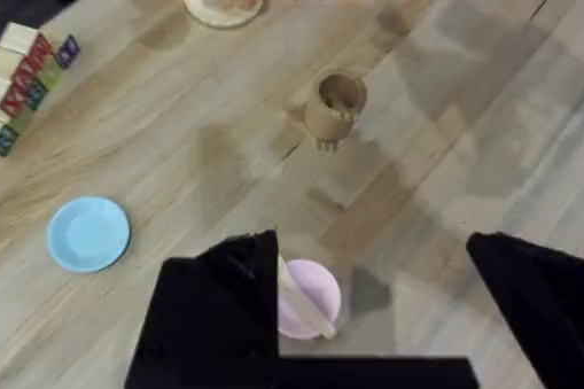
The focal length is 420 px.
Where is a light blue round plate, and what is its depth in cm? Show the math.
Pixel: (90, 224)
Endpoints: (47, 234), (130, 234)
Apparent size = 130 - 47 = 83 px
Real size ≈ 8.0 cm
Distance from the camera = focal length × real size / apparent size = 420 × 8.0 / 83 = 40.5 cm
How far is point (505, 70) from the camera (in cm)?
53.4
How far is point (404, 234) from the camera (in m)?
0.461
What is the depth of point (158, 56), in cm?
49.0
